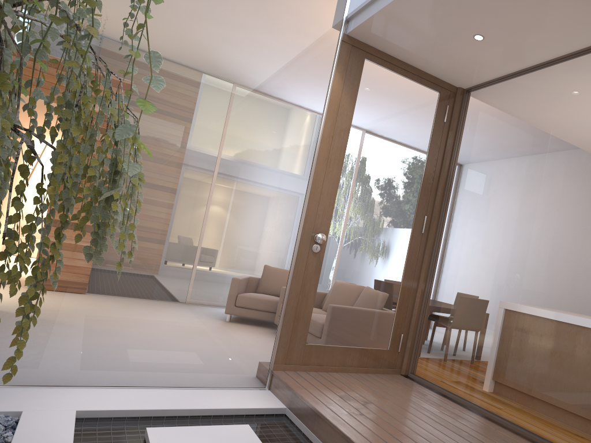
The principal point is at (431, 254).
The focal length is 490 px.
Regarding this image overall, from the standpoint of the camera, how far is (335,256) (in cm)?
363

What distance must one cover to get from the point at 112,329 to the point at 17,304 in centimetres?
46

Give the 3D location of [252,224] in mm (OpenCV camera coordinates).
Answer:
(-1212, -199, 3264)

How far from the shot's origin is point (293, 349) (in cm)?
349

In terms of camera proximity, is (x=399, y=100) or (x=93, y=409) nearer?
(x=93, y=409)

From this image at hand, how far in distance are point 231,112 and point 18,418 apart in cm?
199

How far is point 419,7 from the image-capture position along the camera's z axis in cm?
300

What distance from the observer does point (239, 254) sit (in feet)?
10.6

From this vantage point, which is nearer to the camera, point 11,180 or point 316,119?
point 11,180

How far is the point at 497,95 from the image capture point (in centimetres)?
378

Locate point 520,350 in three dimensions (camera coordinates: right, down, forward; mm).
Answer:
(579, 615, 3102)

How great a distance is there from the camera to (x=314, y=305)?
356 centimetres

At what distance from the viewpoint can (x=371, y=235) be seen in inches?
149

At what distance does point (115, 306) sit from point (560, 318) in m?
2.63

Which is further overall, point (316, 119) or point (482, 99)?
point (482, 99)

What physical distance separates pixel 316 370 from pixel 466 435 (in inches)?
53.7

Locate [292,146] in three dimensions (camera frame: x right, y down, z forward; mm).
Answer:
(-987, -753, 3377)

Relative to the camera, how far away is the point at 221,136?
311 cm

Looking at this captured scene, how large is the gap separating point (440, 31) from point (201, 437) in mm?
2792

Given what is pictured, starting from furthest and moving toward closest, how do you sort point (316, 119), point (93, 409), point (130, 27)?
point (316, 119)
point (130, 27)
point (93, 409)

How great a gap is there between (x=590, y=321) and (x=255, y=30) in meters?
2.82

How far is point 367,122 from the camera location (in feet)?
12.1

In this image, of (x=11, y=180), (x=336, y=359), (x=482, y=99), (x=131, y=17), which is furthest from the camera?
(x=482, y=99)
